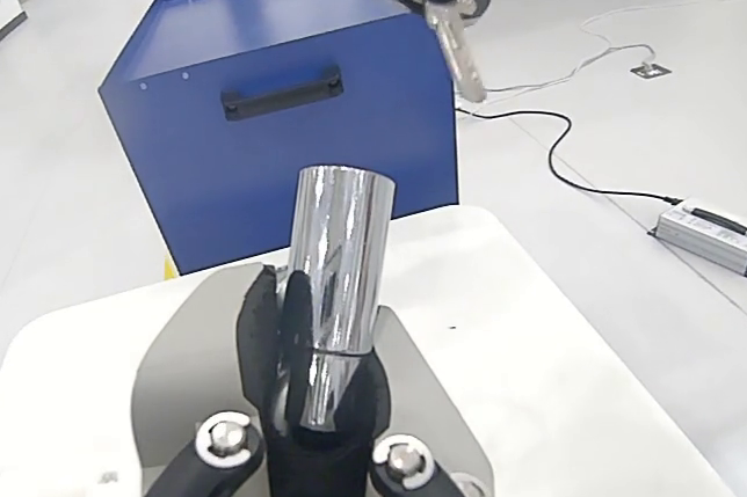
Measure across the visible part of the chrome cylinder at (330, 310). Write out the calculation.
True size ≈ 5.0 cm
Edge pixels: (315, 430), (349, 168)
Apparent size = √((349 − 315)² + (430 − 168)²) = 264 px
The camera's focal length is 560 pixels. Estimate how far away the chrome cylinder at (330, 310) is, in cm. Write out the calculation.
Depth = focal length × true size ÷ apparent size = 560 × 5.0 ÷ 264 = 10.6 cm
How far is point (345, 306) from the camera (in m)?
0.11
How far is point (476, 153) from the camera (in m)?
2.05
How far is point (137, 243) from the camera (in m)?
1.98
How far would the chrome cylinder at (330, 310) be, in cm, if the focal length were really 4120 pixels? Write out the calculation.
Depth = focal length × true size ÷ apparent size = 4120 × 5.0 ÷ 264 = 78.0 cm
